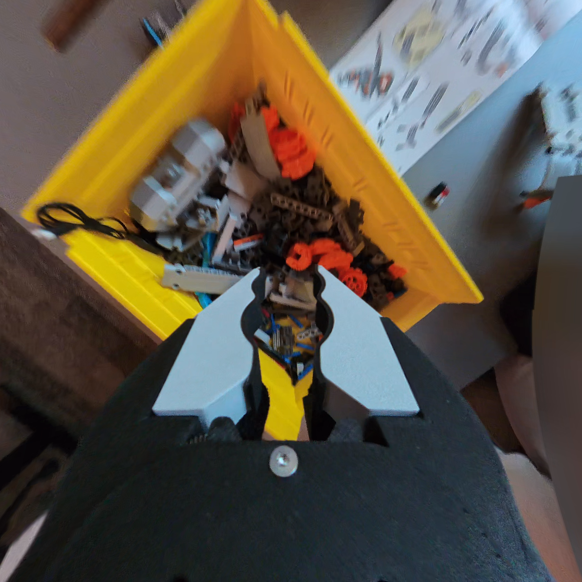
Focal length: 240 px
Checking the grey motor block at (179, 176) against the printed sheet at (425, 78), the one with less depth is the grey motor block.
From the viewpoint of this photo, the yellow bin at (195, 94) is 7.2 inches away.
Depth-wise, of pixel (32, 339) and pixel (362, 361), the nearer is pixel (362, 361).
The estimated depth of pixel (186, 183) from the camera is 8.1 inches.
The distance from the camera to pixel (304, 110) is 7.6 inches.
